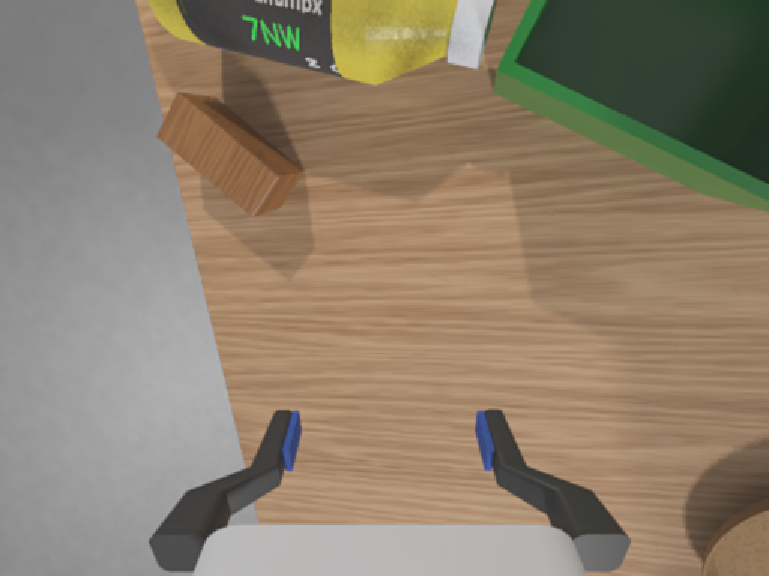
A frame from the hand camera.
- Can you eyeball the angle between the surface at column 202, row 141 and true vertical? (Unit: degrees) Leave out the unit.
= 90
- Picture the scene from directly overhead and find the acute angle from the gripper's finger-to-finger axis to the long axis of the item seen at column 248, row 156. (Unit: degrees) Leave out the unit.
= 39
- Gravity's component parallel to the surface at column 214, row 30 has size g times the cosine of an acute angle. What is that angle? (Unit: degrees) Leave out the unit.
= 34
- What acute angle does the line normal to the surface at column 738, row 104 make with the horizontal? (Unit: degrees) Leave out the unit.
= 90
